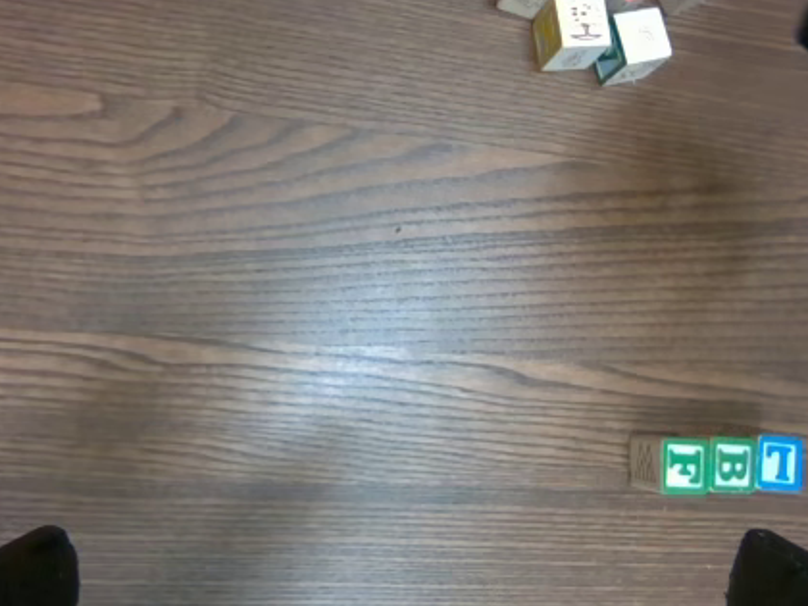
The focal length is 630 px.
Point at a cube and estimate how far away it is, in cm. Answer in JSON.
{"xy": [572, 33], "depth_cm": 34.2}
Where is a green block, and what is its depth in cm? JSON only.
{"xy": [730, 464], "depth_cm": 33.8}
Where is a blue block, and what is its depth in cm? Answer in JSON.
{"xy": [782, 449], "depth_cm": 34.0}
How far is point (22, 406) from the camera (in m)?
0.298
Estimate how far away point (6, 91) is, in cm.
30.7
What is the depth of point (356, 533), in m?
0.328
